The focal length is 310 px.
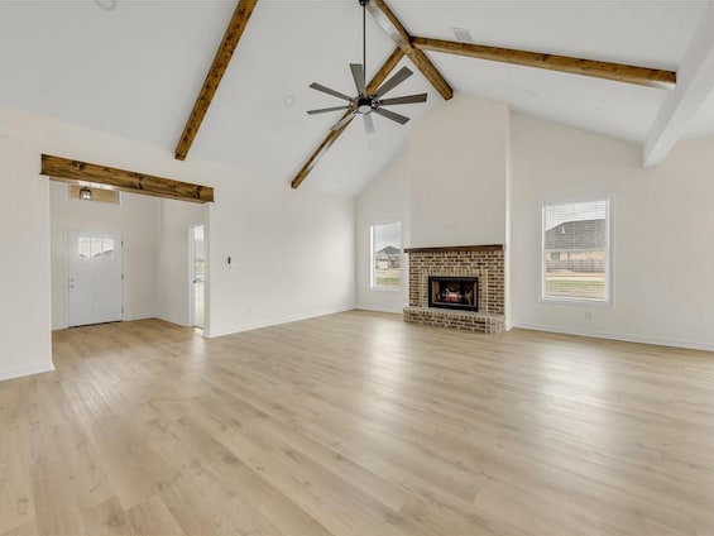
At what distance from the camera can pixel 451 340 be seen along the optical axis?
506cm

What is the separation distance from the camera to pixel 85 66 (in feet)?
10.8

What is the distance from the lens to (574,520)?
1.58 metres

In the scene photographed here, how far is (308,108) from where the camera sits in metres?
5.19

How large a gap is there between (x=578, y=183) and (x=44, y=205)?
7.69m

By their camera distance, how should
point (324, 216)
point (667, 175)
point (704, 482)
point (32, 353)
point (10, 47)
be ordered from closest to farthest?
point (704, 482) < point (10, 47) < point (32, 353) < point (667, 175) < point (324, 216)

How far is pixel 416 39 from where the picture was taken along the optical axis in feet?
14.7

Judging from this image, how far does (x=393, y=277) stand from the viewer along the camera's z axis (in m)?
7.90

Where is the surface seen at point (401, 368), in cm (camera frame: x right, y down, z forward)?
(52, 119, 375)

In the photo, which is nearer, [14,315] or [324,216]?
[14,315]

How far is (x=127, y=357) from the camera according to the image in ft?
13.5

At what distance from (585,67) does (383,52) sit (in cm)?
270

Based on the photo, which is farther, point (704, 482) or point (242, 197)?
point (242, 197)

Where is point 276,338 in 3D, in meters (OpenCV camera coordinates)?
(-1.38, 1.18, 5.22)

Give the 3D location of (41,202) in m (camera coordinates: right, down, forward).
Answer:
(-3.72, -0.77, 3.50)

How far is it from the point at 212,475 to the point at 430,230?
571 cm

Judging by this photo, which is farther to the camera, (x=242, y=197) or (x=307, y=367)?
(x=242, y=197)

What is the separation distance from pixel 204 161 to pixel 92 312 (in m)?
4.16

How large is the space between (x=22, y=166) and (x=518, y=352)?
21.5 feet

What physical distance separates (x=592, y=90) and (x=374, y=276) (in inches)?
216

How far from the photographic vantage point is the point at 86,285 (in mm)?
6180

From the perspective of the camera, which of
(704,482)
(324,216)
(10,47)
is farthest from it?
(324,216)

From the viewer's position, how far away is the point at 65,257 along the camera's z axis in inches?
232
